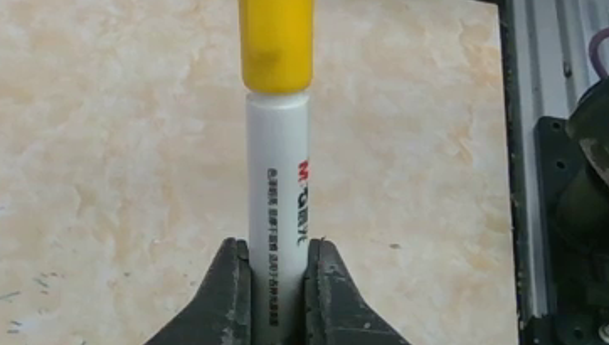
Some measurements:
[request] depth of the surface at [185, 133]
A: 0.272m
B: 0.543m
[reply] B: 0.543m
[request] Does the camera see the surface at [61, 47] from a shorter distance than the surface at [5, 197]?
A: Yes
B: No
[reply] B: No
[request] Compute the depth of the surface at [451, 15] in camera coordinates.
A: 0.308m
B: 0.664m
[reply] B: 0.664m
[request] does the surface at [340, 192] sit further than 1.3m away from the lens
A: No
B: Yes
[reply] A: No
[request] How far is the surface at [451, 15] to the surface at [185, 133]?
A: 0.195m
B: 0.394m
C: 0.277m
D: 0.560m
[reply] C: 0.277m
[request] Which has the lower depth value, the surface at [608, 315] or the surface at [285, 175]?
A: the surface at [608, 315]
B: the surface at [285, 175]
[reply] B: the surface at [285, 175]
